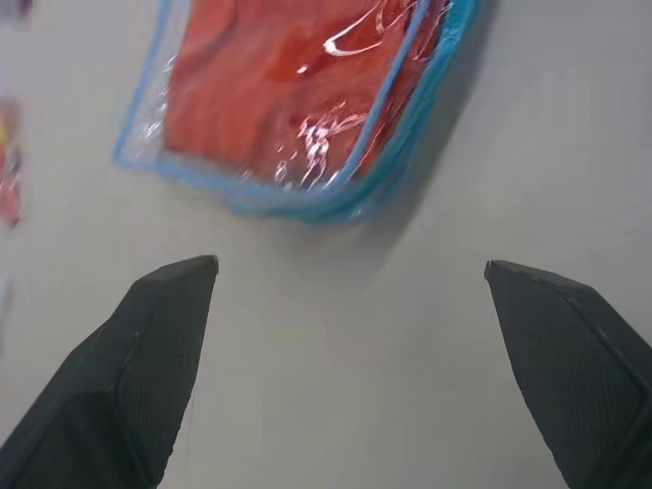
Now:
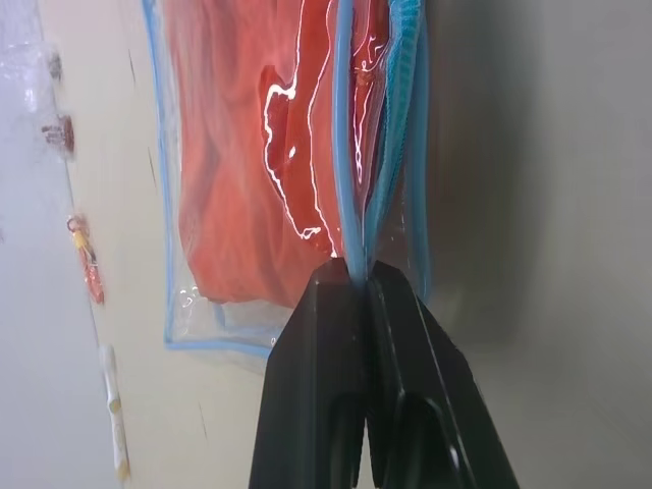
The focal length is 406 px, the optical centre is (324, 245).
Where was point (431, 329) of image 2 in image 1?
on the gripper
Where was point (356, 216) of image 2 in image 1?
moved
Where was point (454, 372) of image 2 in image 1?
on the gripper
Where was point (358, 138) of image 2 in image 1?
moved
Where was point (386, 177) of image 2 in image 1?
moved
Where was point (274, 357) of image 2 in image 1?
on the gripper
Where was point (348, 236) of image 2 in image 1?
moved
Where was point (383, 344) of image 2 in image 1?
on the gripper
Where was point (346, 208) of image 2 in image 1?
moved
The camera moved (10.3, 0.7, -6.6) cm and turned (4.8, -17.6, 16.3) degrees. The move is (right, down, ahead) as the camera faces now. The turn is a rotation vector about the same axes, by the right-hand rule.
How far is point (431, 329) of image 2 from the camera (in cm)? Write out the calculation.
In image 1: it moves with the camera, so can't triangulate
Depth by eye ≈ 6.8 cm
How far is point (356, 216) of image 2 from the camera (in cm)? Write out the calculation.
In image 1: it moved, so can't triangulate
Depth by eye ≈ 8.1 cm
